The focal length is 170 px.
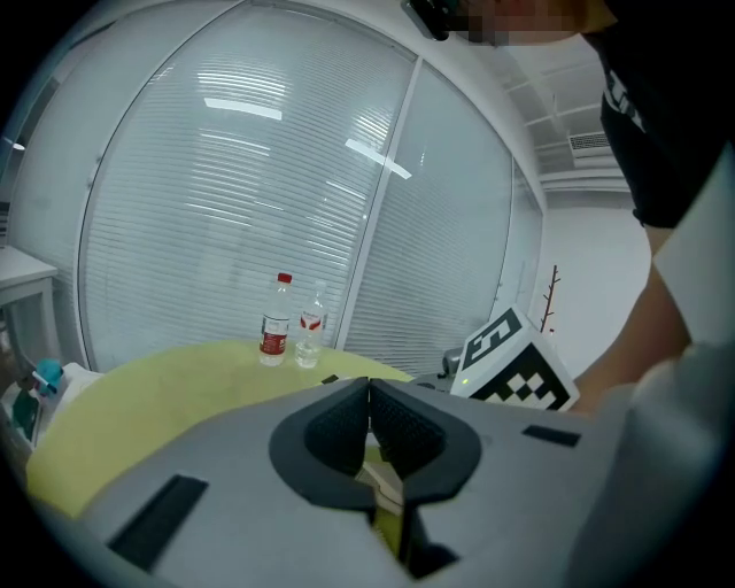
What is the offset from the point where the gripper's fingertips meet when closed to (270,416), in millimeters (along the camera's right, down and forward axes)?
(-48, -2, -52)

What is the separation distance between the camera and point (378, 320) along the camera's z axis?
71.5 cm

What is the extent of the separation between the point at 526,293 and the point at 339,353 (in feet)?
6.72

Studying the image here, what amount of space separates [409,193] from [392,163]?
143 mm

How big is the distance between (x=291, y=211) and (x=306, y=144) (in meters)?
0.26

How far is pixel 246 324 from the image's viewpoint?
1.675 feet

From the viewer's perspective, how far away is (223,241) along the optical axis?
0.43 metres

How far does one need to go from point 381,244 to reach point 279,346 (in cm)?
49.9

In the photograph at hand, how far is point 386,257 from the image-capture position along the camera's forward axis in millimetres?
676

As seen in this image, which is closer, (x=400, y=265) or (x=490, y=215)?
(x=400, y=265)

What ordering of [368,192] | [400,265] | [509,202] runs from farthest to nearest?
[509,202] → [400,265] → [368,192]

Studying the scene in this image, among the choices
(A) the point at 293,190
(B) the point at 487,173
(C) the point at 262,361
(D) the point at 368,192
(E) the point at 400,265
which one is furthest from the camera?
(B) the point at 487,173

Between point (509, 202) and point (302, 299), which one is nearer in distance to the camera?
point (302, 299)

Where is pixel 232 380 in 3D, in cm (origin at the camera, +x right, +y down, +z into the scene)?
(-27.8, 18.1, 28.4)

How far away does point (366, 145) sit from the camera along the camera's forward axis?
21.89 inches

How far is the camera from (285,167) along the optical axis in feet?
1.52

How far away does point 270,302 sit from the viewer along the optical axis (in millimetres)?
369

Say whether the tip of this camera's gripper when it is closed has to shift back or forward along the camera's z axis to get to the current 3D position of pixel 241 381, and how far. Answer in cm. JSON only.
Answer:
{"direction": "forward", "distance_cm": 18.3}

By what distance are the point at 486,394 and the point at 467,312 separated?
1.07 metres

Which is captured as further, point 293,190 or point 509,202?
point 509,202

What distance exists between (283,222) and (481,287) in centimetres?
115.5

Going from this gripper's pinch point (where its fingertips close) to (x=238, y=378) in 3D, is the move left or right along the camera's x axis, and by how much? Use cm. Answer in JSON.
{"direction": "left", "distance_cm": 28.1}

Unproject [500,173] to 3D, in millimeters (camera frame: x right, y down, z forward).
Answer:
(990, -889, 946)

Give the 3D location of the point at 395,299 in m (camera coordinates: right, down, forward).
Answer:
(0.123, 0.025, 0.732)

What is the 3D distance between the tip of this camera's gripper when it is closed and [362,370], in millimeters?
435

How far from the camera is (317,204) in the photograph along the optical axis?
0.54m

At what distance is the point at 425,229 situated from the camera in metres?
0.73
